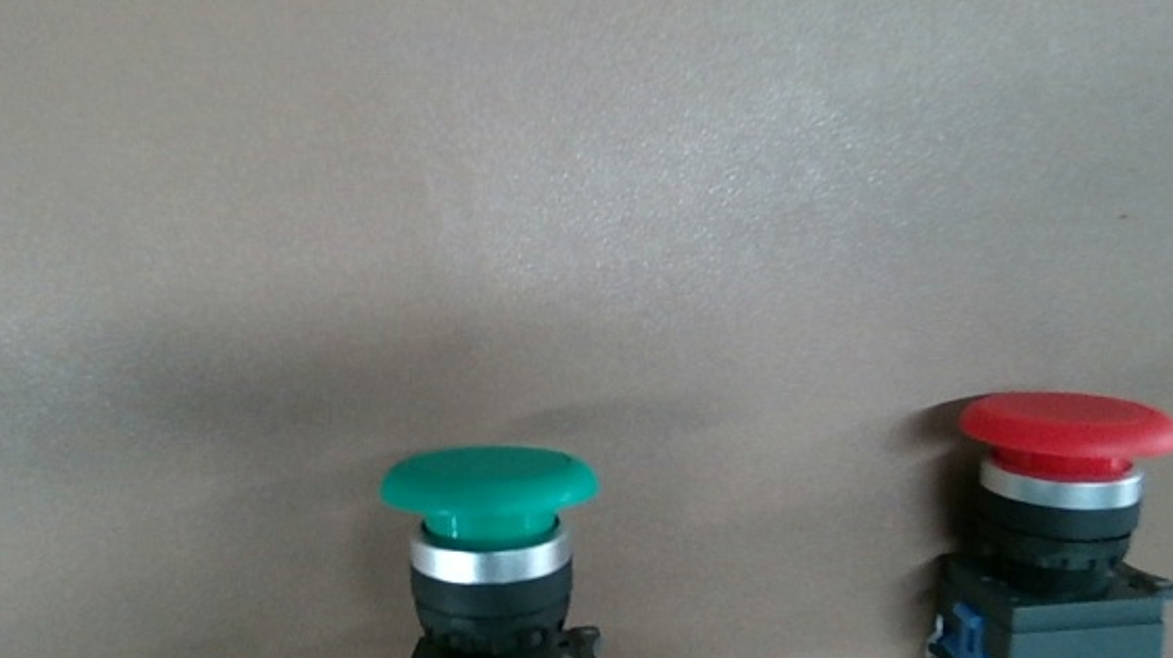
1. If a laser pointer's dot moved from the red-capped button @ (1052,437) to the green-capped button @ (481,496) on a screen displaying this picture, would it travel left or right?
left
2. Moving the green-capped button @ (481,496) only sideways to close the gap with the red-capped button @ (1052,437), does it go right or left?
right
